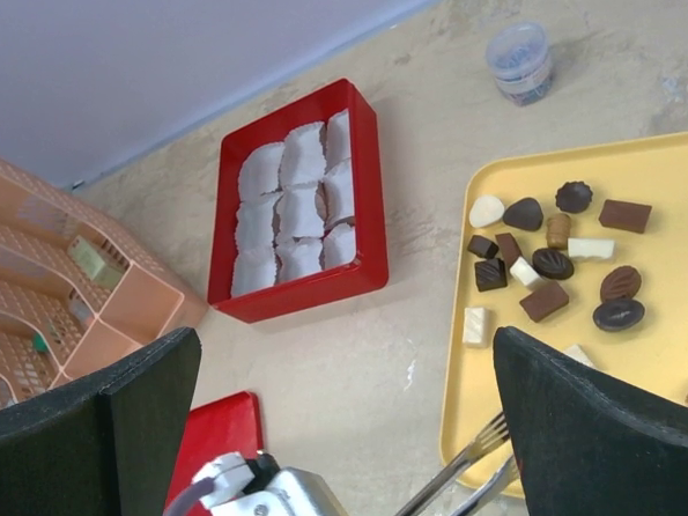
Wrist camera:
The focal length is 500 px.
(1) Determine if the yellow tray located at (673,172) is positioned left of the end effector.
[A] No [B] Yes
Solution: [A]
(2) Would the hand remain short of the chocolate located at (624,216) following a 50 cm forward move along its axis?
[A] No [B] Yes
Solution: [A]
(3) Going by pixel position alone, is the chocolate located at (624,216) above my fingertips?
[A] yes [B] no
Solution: [A]
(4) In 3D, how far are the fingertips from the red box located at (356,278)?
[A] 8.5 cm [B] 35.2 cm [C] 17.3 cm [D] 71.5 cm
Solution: [B]
